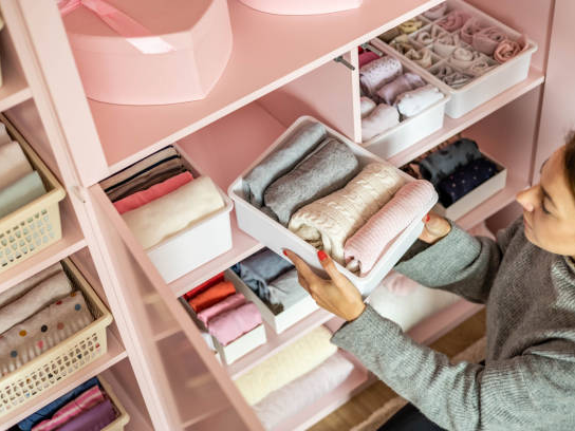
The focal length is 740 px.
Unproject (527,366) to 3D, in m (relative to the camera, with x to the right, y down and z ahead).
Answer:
(0.41, 0.26, 1.28)

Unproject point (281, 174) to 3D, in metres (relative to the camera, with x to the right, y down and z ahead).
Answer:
(-0.01, -0.08, 1.43)

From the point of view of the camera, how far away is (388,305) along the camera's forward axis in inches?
79.0

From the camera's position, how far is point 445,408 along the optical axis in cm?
137

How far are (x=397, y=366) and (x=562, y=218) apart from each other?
0.41 metres

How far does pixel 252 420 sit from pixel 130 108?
60 cm

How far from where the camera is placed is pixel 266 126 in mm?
1647

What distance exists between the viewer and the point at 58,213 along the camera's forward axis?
1209 mm

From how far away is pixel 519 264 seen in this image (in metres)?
1.48

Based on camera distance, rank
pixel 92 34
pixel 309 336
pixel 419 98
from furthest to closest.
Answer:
1. pixel 309 336
2. pixel 419 98
3. pixel 92 34

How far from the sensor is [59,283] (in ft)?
4.69

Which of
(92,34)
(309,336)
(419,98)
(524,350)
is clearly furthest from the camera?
(309,336)

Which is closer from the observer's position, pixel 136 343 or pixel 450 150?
pixel 136 343

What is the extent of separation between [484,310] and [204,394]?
1.44 m

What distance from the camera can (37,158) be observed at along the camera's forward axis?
1.23m

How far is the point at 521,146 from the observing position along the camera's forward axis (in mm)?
1921

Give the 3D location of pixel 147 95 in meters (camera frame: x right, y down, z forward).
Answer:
(-0.23, -0.20, 1.21)

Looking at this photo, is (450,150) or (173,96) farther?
(450,150)

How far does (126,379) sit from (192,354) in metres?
0.85

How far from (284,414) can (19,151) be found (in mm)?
1059

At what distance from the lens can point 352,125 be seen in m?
1.48

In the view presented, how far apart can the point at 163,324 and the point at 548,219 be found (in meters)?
0.64

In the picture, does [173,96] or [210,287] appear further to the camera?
[210,287]
